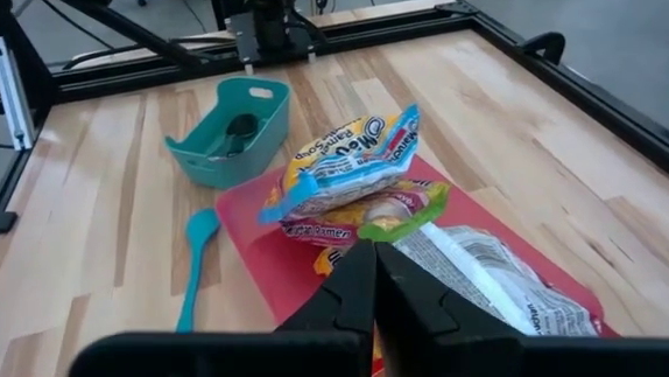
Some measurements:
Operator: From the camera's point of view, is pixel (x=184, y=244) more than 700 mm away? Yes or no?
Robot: no
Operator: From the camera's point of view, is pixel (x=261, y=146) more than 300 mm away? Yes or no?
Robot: yes
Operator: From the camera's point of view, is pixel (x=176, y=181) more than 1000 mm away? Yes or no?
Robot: no
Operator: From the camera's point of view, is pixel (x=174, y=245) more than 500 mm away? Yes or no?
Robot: no
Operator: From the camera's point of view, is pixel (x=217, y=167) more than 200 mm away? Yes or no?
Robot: yes
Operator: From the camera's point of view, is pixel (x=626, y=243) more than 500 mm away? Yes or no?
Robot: no
